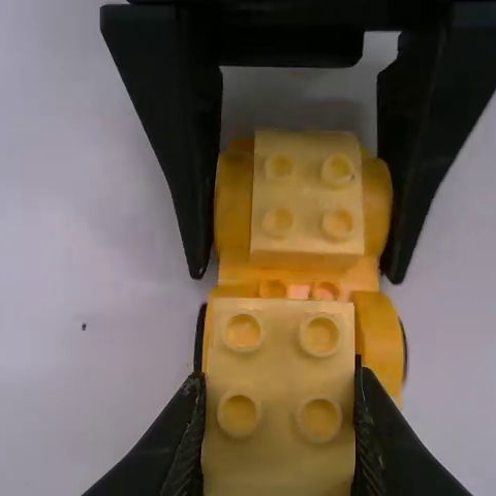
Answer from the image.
**Straight-line distance, gripper fingertips to the yellow block at (308, 212), in inches? Digits only.**
2.0

